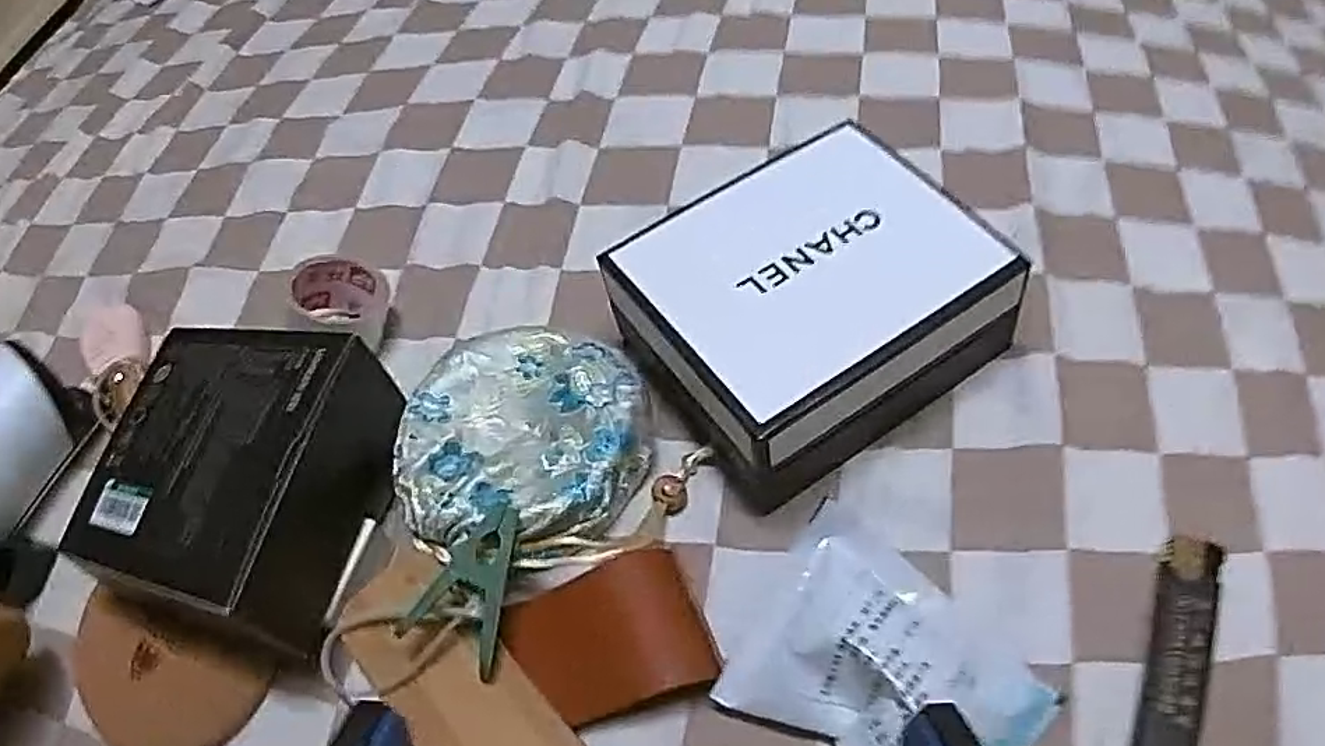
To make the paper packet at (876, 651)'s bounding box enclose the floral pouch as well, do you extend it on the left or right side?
left
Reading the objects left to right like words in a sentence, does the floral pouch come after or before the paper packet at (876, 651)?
before
